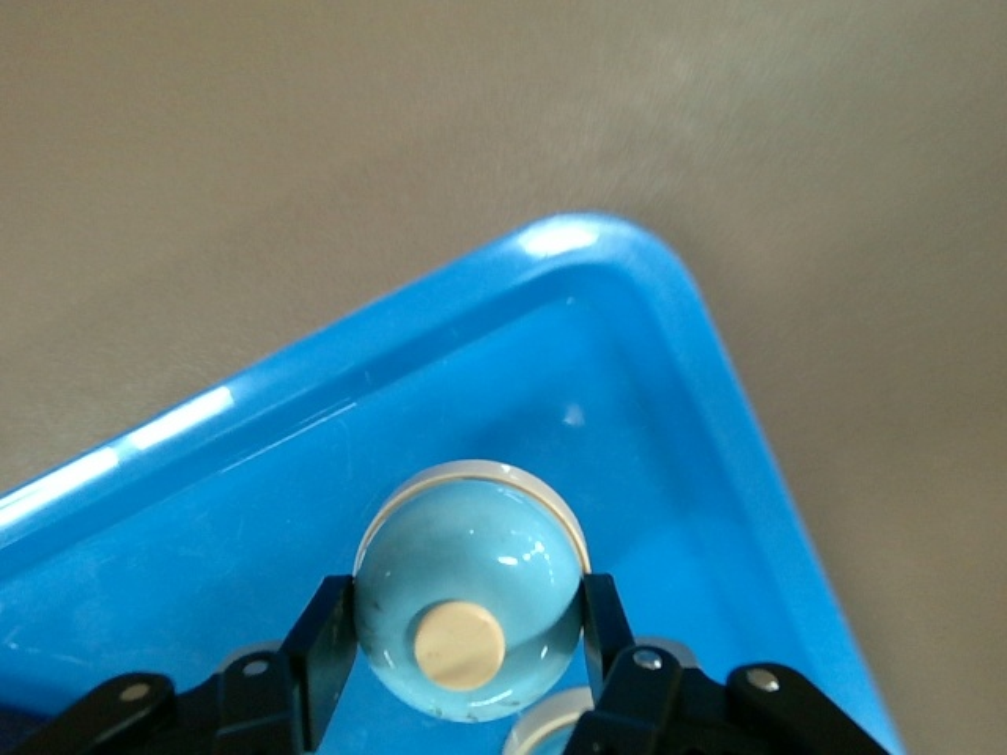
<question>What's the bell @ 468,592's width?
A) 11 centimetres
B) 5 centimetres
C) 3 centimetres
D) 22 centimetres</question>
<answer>B) 5 centimetres</answer>
